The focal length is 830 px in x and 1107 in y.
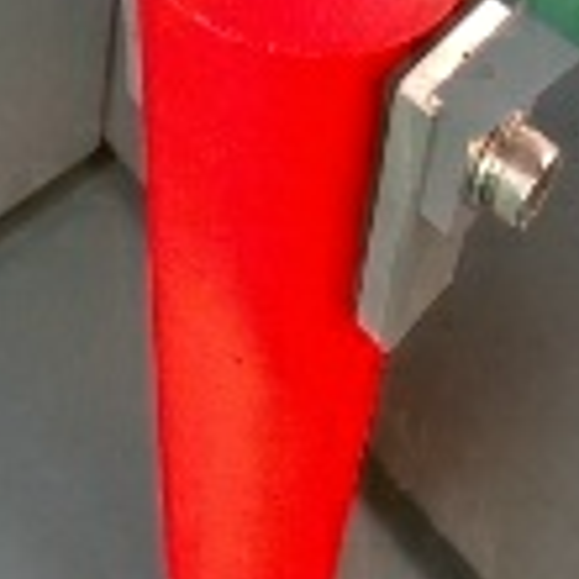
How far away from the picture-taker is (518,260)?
0.230m

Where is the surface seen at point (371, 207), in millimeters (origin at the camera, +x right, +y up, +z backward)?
(13, 9, -131)

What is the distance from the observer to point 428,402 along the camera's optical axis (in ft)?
0.778

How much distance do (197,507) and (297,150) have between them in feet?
0.287

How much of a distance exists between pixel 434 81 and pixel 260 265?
38 mm

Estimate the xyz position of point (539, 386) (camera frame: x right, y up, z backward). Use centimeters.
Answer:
(6.6, -2.0, -22.4)

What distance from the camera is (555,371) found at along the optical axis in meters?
0.222

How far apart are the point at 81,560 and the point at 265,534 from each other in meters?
0.076

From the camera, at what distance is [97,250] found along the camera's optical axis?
0.294 metres

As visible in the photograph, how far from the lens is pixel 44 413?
0.257 meters

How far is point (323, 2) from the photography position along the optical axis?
115mm

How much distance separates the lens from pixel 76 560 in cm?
23.2

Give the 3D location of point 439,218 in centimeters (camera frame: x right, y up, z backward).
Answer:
(2.0, 0.7, -11.3)

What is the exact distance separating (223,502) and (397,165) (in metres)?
0.085

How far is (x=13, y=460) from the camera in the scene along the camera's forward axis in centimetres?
24.7

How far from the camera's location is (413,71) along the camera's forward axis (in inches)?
4.28

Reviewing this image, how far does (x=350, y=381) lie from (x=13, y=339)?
154 millimetres
